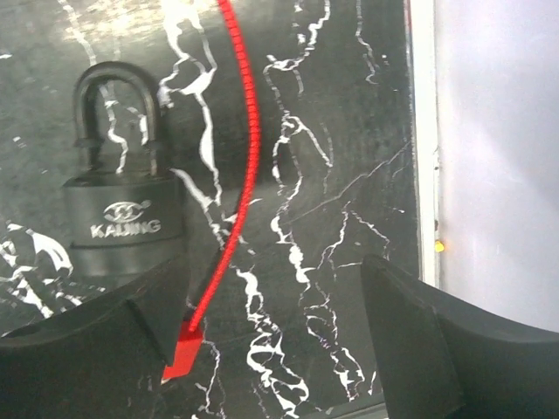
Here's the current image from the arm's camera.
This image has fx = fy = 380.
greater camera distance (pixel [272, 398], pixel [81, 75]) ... pixel [272, 398]
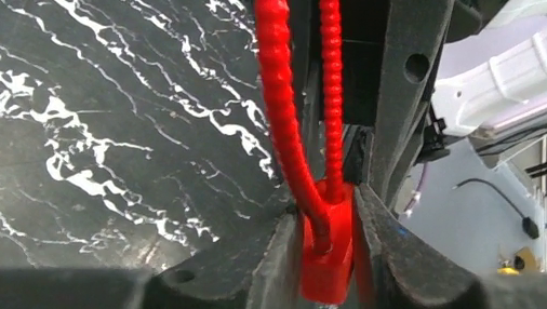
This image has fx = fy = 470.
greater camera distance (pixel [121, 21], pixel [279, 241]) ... pixel [121, 21]
